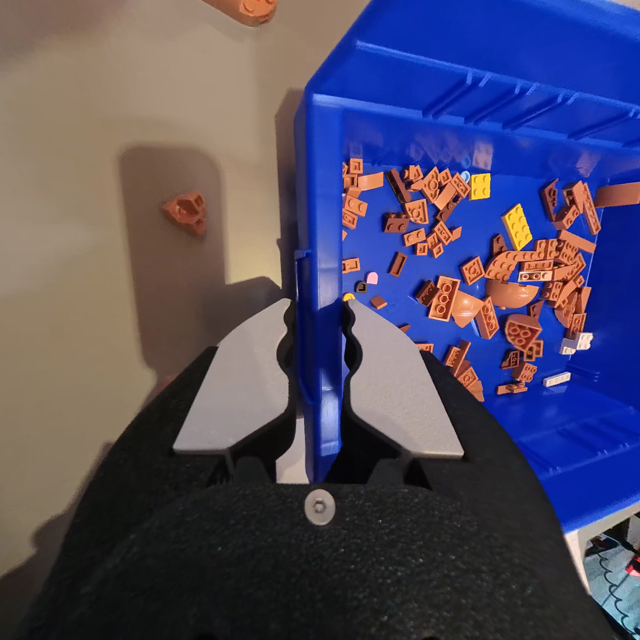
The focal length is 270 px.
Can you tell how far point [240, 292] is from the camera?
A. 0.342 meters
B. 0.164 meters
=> B
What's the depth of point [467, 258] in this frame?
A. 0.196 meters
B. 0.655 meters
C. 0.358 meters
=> A
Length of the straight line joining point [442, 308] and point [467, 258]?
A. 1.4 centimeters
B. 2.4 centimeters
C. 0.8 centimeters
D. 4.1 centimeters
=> D
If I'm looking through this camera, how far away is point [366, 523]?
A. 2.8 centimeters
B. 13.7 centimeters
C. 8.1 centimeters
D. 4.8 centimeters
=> D
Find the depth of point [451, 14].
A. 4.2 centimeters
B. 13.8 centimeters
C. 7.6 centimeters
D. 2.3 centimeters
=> C
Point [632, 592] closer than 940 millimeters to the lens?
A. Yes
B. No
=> B
